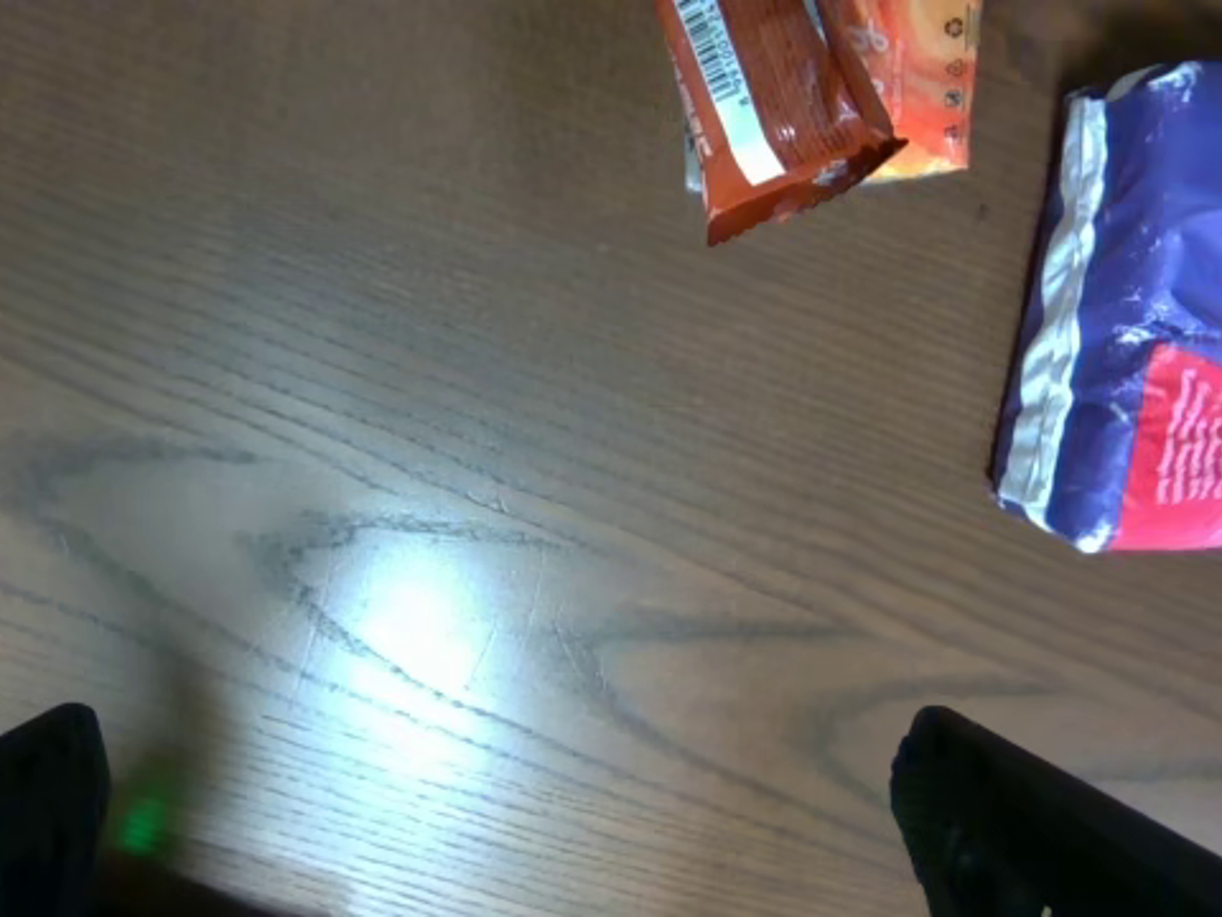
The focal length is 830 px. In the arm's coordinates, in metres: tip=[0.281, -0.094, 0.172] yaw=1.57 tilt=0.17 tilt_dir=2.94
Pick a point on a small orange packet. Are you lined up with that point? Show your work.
Small orange packet: at (793, 138)
Going straight down, the gripper lands at: (475, 402)
Offset right in the picture ≈ 0.076 m
Offset up in the picture ≈ 0.078 m
Picture right, in the arm's axes = (cos(yaw), sin(yaw)) = (cos(1.57), sin(1.57)) = (0.001, 1.000)
Picture up, in the arm's axes = (-sin(yaw), cos(yaw)) = (-1.000, 0.001)
Move = offset right × picture right + offset up × picture up = 0.076 × (0.001, 1.000) + 0.078 × (-1.000, 0.001) = (-0.078, 0.076) m
Target = tip + move = (0.281, -0.094) + (-0.078, 0.076) = (0.203, -0.018) m
Distance to move = √((-0.078)² + 0.076²) = 0.109 m
Lined up (within 0.02 m)? 0.109 ≥ 0.02, so no
